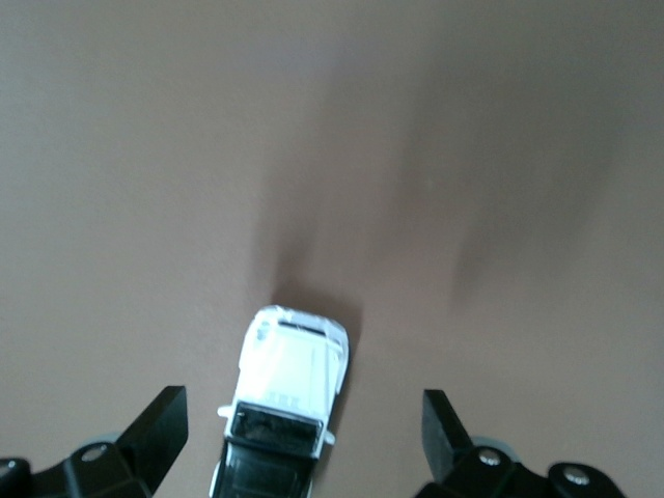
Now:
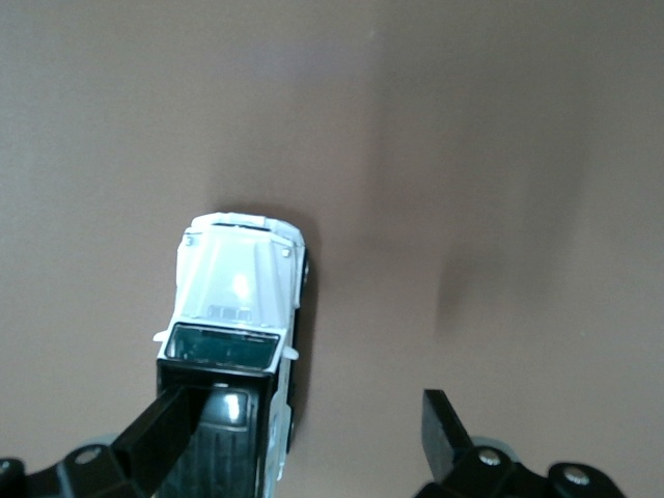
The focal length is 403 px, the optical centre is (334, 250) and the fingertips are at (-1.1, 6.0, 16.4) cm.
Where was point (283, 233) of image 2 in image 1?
[334, 336]
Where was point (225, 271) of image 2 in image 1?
[285, 365]
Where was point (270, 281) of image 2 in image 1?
[321, 378]
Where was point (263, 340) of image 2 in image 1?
[309, 426]
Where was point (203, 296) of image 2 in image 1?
[265, 384]
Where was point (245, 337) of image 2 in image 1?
[294, 421]
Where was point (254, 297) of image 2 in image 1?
[306, 389]
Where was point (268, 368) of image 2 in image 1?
[313, 453]
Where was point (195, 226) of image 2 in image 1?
[262, 320]
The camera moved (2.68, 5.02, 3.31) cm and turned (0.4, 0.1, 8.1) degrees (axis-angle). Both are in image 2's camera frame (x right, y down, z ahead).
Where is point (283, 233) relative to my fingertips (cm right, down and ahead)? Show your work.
Same point in image 1: (334, 336)
Lens distortion: small
Without the rotation = (334, 336) rotated by (-0.4, -0.1, -8.1) degrees = (346, 338)
Disparity in y = 338 - 233 = 105 px
Pixels from centre = 338 - 250 = 88 px
Depth = (focal length * move down - pixels from centre * move ahead) / disparity = (403 * 5.02 - 88 * 3.31) / 105 = (2023.06 - 291.28) / 105 = 1731.78 / 105 = 16.5 cm
Right of the camera = (x - centre x) * depth / focal length = (283 - 334) * 16.5 / 403 = -2.1 cm
Down from the camera = (y - centre y) * depth / focal length = (233 - 250) * 16.5 / 403 = -0.7 cm
From the fingertips = (right, down, depth) - fingertips = (-2.1, -0.7, 16.5) - (-1.1, 6.0, 16.4) = (-1.0, -6.7, 0.1) cm
Between the fingers? no
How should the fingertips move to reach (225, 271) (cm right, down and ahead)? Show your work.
Same point in image 1: (285, 365)
Lens distortion: small
Without the rotation = (285, 365) rotated by (-0.4, -0.1, -8.1) degrees = (301, 374)
Disparity in y = 374 - 271 = 103 px
Pixels from centre = 374 - 250 = 124 px
Depth = (focal length * move down - pixels from centre * move ahead) / disparity = (403 * 5.02 - 124 * 3.31) / 103 = (2023.06 - 410.44) / 103 = 1612.62 / 103 = 15.7 cm
Right of the camera = (x - centre x) * depth / focal length = (225 - 334) * 15.7 / 403 = -4.2 cm
Down from the camera = (y - centre y) * depth / focal length = (271 - 250) * 15.7 / 403 = 0.8 cm
From the fingertips = (right, down, depth) - fingertips = (-4.2, 0.8, 15.7) - (-1.1, 6.0, 16.4) = (-3.1, -5.2, -0.7) cm
Between the fingers? no
